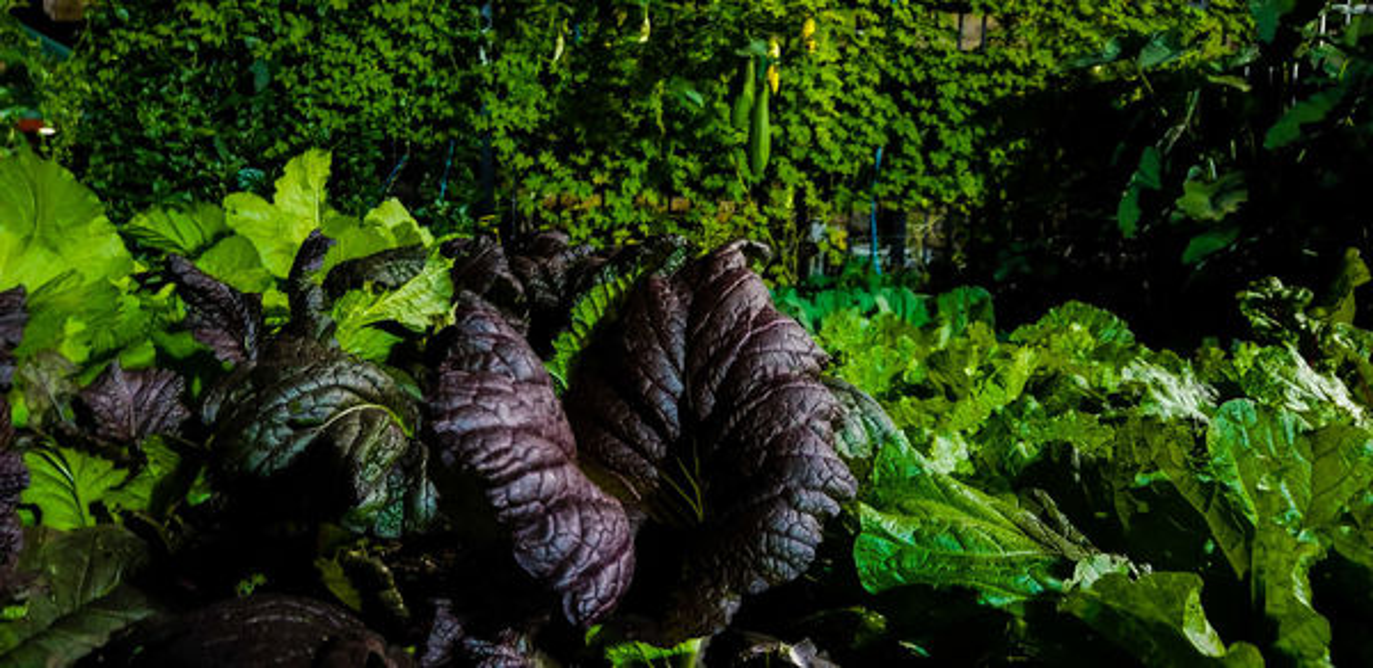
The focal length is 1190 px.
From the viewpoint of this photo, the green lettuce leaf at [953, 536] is 97.5 cm away.
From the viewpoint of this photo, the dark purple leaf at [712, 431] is 104.4 cm away.
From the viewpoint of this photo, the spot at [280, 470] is 97.6 cm away.
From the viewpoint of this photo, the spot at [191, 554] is 102.5 cm away.
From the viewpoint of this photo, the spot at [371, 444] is 100.0 cm away.
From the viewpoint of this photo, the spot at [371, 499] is 97.5 cm away.
